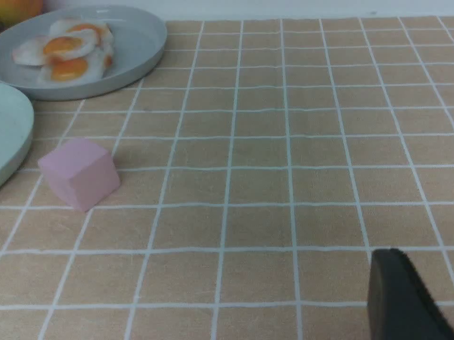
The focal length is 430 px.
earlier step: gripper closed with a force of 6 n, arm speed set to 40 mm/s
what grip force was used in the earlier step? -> 6 n
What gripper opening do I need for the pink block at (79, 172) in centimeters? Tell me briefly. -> Something like 5.2 centimetres.
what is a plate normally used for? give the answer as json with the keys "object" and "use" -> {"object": "plate", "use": "holding or serving food"}
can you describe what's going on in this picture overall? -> it's a tan tiled surface with pale grout lines, mostly empty on the right. on the left there's a pink block near a couple of plates, one of them holding what look like fried eggs. a dark gripper part pokes in at the lower right.
